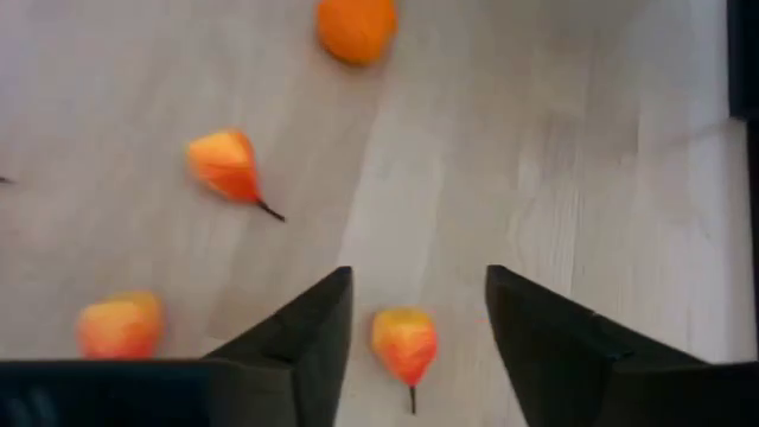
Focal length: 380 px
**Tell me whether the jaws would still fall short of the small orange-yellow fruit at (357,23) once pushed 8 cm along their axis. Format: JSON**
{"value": true}

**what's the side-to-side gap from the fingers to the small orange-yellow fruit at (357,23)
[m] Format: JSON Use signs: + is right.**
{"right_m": -0.023}

